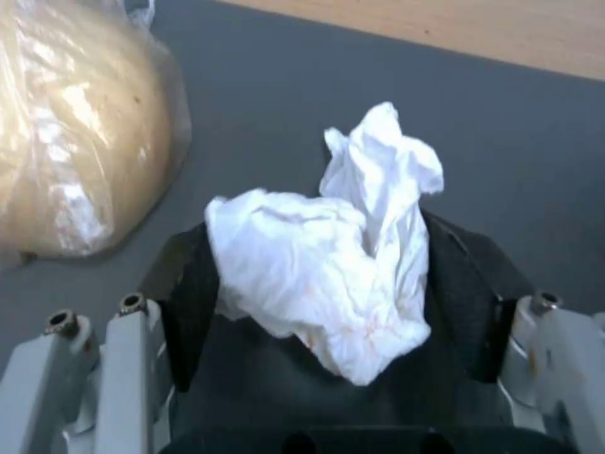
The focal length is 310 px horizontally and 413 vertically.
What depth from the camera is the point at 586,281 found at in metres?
0.120

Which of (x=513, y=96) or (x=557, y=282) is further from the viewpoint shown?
(x=513, y=96)

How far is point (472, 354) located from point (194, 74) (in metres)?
0.167

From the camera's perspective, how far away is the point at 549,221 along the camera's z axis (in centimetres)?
13.3

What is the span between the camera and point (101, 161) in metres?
0.107

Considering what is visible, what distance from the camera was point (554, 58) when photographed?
0.202m

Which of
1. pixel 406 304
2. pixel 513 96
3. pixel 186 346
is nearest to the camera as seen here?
pixel 186 346

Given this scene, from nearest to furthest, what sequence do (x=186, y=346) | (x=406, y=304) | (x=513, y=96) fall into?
(x=186, y=346), (x=406, y=304), (x=513, y=96)

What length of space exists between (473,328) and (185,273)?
88 millimetres

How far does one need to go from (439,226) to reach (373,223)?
2.4cm

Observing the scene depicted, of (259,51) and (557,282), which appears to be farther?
(259,51)

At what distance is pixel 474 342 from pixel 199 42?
0.617ft

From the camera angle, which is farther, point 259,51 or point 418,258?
point 259,51

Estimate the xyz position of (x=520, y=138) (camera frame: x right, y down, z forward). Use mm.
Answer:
(112, -35, 159)

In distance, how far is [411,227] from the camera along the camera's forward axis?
4.62 inches

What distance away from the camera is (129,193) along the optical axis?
11.7 cm

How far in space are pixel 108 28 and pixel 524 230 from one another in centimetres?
17.5

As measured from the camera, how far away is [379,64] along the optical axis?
187mm

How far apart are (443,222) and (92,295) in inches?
4.99

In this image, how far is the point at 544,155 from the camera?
154mm

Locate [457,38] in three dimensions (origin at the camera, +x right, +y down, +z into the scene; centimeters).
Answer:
(10.4, -9.7, 20.9)

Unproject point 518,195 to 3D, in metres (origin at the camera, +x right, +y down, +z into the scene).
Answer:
(0.098, -0.011, 0.140)

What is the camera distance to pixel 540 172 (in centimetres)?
14.8
